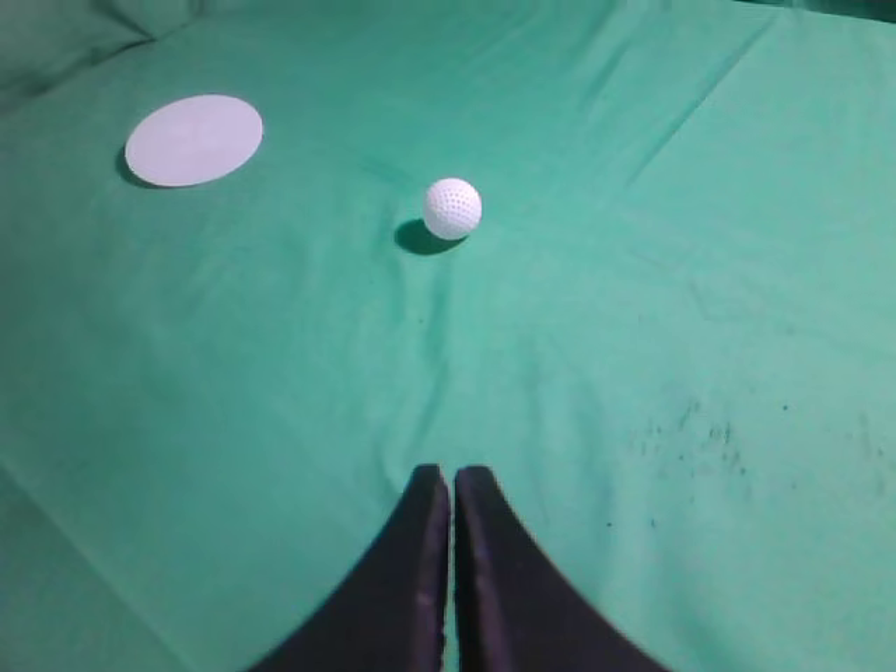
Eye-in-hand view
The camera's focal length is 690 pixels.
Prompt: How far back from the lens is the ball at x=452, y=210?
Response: 45 centimeters.

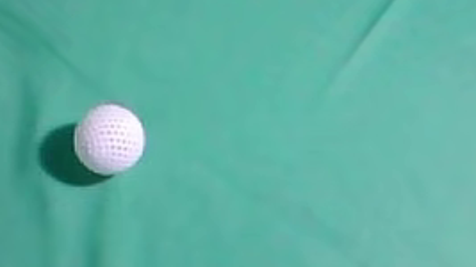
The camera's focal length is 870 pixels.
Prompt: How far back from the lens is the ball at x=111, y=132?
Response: 49 centimeters.

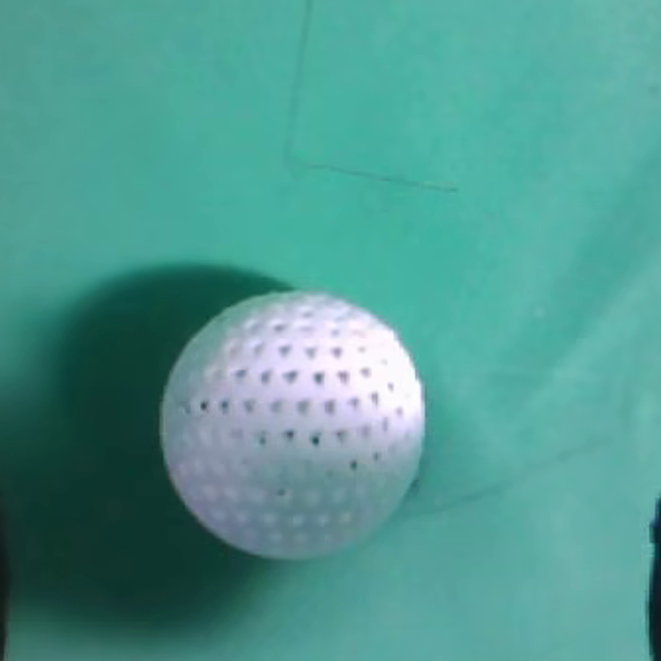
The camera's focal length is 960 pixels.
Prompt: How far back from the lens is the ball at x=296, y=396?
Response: 13 centimeters.

